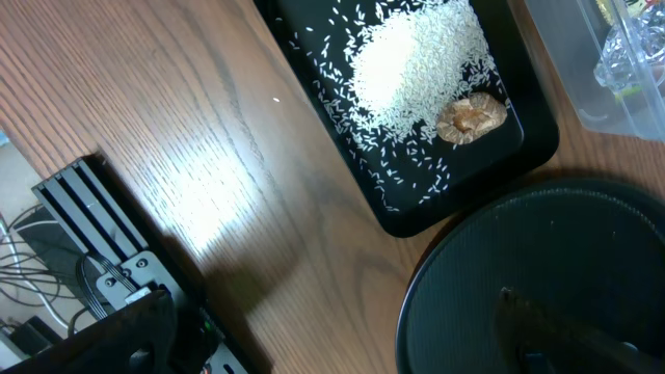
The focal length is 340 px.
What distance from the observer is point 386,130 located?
0.34 metres

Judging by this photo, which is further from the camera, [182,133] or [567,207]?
[567,207]

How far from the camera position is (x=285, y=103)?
0.33m

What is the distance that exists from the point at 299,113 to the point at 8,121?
278mm

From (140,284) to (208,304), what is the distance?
0.07 meters

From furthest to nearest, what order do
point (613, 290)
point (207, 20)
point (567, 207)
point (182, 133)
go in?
point (613, 290)
point (567, 207)
point (182, 133)
point (207, 20)

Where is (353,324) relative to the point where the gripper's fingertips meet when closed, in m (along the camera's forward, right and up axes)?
(0.290, 0.023, -0.124)

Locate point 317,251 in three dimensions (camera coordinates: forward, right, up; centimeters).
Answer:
(36.4, -1.9, -7.0)

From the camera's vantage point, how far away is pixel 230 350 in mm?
355

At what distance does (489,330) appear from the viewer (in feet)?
1.29

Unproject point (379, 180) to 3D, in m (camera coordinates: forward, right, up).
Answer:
(0.348, 0.046, 0.007)

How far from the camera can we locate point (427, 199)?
1.165ft

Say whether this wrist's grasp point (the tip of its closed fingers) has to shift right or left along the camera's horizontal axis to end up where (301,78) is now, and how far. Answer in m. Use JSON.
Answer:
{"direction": "left", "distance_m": 0.030}

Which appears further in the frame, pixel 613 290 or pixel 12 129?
pixel 613 290

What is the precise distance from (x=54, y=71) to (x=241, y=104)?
0.17 metres

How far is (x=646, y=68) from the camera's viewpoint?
0.28 meters

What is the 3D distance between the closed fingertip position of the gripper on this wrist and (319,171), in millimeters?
256

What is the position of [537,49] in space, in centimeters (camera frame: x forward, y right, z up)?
(32.9, 20.0, 13.6)

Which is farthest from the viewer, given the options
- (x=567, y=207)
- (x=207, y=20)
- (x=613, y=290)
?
(x=613, y=290)

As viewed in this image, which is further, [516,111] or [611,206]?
[611,206]

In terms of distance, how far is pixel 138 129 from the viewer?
1.076ft

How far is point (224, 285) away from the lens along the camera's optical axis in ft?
1.20

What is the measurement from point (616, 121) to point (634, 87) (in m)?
0.03

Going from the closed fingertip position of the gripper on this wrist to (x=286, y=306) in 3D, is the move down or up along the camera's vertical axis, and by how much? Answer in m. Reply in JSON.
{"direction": "down", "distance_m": 0.100}

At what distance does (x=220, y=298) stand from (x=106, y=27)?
0.949 ft

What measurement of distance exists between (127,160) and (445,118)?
0.32 m

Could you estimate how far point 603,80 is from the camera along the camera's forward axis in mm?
330
